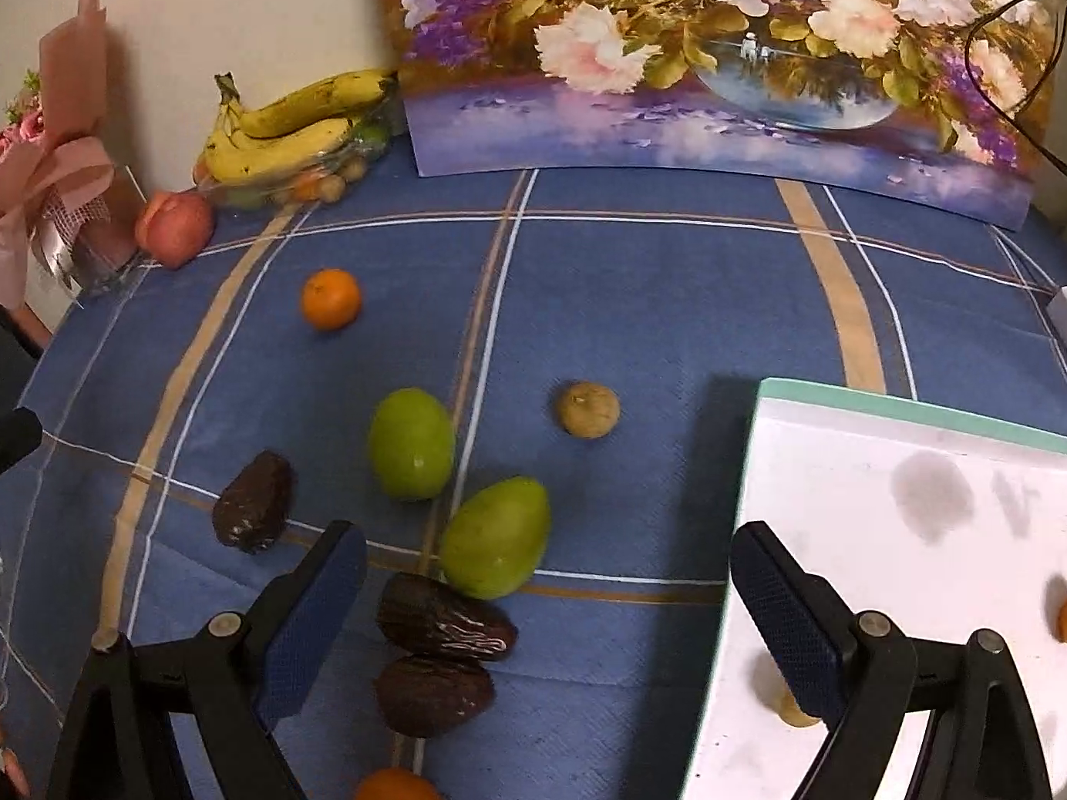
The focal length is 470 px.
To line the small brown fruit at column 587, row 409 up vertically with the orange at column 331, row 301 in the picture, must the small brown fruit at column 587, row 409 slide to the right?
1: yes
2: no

2

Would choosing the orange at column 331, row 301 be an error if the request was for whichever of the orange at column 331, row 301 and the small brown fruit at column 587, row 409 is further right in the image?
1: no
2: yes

2

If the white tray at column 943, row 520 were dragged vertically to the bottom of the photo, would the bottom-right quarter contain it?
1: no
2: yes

2

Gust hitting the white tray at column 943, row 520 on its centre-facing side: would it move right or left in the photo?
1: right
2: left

1

